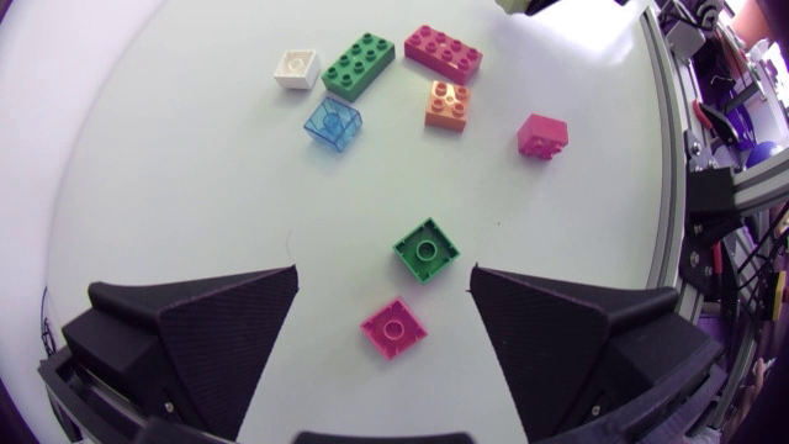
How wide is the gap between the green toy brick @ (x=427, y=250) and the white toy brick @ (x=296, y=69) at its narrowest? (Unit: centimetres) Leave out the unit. 14.8
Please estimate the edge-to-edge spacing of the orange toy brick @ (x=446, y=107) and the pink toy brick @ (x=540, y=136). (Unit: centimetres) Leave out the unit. 4.5
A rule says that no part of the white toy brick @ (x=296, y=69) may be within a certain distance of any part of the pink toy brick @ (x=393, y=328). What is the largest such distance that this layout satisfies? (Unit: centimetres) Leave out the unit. 18.1
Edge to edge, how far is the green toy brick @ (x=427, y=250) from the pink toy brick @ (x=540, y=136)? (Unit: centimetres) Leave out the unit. 9.2
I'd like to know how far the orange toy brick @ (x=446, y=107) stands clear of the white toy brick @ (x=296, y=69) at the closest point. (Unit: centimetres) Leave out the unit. 10.0
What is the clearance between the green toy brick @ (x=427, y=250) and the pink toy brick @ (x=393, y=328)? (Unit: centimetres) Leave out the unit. 1.8
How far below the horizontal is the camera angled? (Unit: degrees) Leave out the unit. 81
